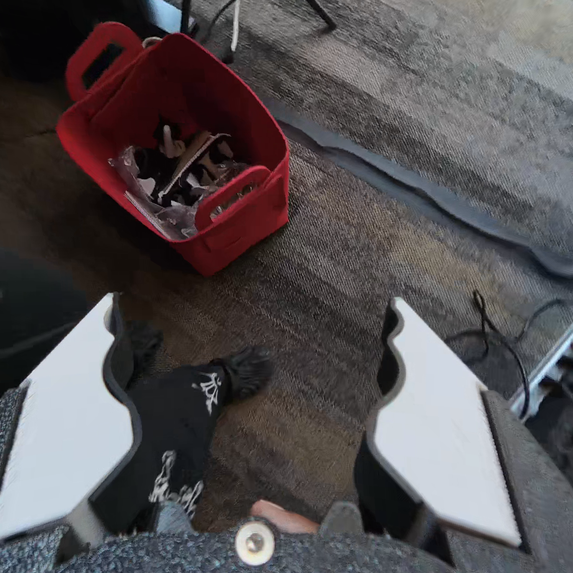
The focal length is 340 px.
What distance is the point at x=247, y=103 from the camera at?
Approximately 756 millimetres.

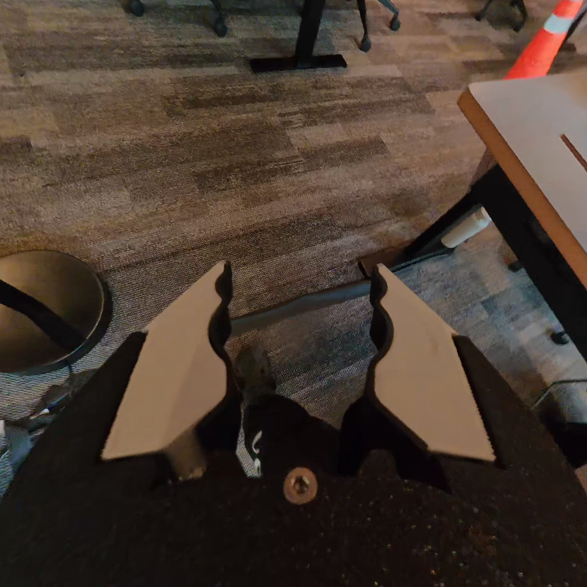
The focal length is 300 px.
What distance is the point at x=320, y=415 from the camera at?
Approximately 1027 millimetres.

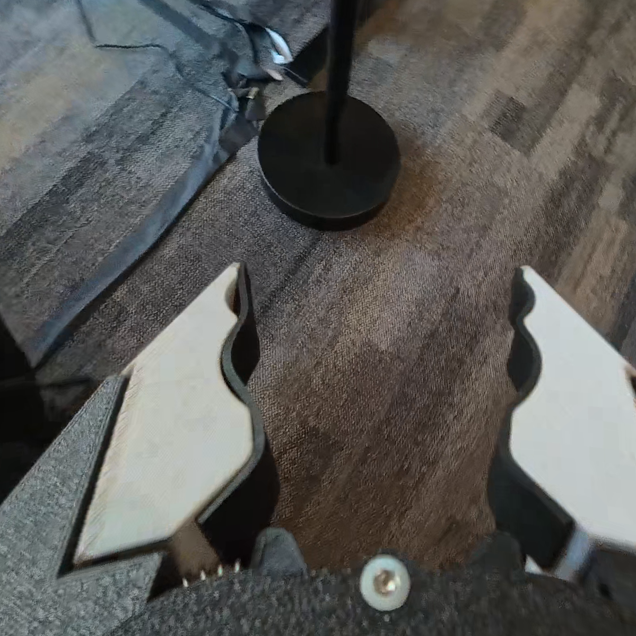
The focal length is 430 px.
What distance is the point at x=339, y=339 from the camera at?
Approximately 1079 millimetres.

